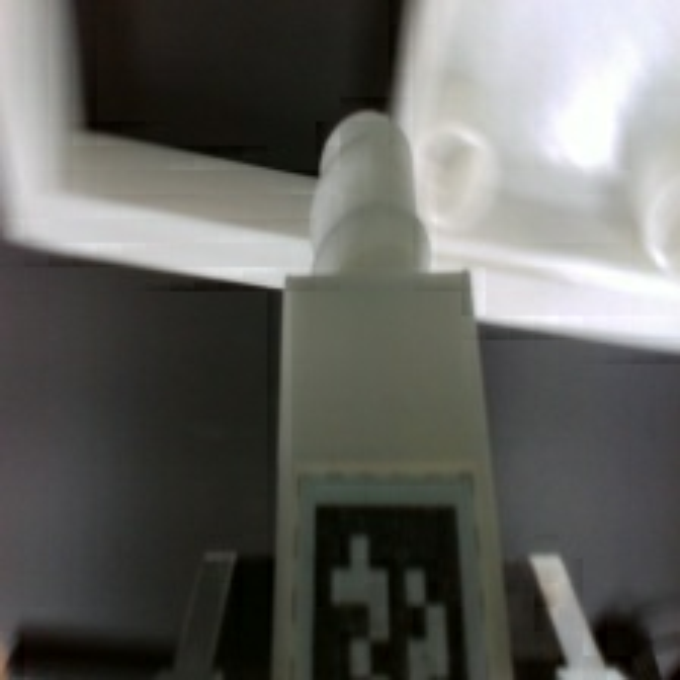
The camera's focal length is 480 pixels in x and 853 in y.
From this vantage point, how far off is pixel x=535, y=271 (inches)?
Approximately 9.4 in.
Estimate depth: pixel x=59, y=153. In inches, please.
Approximately 9.4 in.
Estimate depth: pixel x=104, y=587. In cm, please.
Approximately 43.6 cm.
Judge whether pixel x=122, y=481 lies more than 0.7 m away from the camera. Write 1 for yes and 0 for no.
0
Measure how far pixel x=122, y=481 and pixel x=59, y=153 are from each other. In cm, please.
Approximately 17.6 cm.
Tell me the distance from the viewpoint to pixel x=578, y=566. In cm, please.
Approximately 40.2 cm.
